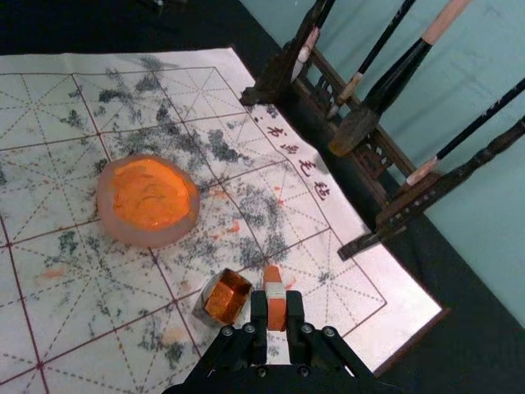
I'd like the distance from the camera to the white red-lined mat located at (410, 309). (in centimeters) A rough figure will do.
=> 34 cm
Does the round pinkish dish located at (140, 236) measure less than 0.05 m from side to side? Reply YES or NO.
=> NO
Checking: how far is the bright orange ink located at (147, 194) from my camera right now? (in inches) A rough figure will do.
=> 12 in
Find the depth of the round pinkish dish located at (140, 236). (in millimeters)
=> 284 mm
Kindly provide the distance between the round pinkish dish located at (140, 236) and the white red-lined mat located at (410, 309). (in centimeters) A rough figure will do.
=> 29 cm
